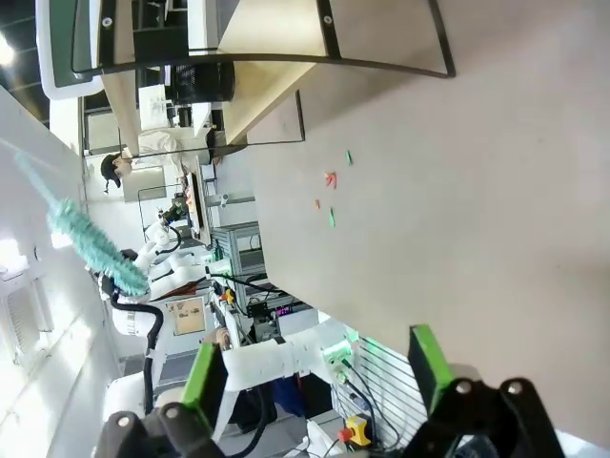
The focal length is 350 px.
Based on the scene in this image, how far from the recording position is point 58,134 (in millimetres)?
4798

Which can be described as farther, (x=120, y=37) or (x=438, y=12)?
(x=438, y=12)

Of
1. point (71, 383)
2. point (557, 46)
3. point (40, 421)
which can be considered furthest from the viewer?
point (71, 383)

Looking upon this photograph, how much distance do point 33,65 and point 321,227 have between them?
6896mm

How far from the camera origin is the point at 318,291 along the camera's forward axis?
75.8 centimetres

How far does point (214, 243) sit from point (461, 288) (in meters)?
2.514

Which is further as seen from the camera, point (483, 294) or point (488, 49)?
point (483, 294)

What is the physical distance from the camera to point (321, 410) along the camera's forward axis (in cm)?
224.1

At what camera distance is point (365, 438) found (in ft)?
2.872

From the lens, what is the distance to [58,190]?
3.931 m

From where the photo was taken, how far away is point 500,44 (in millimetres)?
260

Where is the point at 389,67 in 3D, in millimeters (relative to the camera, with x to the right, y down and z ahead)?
(78, -157, 289)

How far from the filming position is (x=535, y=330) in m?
0.286

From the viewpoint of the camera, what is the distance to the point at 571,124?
219 mm

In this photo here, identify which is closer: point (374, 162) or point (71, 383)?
point (374, 162)

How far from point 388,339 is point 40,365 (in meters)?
3.258

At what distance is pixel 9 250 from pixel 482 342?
10.903 ft

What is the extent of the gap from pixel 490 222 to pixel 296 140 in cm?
48.8

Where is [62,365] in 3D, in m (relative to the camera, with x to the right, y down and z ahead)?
(-2.614, 1.396, 2.834)

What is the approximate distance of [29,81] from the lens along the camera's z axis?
4.294 metres

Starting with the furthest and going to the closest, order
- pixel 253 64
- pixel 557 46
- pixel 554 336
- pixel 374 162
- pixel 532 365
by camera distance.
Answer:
pixel 374 162 → pixel 253 64 → pixel 532 365 → pixel 554 336 → pixel 557 46

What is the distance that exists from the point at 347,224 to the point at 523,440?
1.741 feet

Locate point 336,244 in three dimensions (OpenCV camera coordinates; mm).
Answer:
(58, 17, 643)
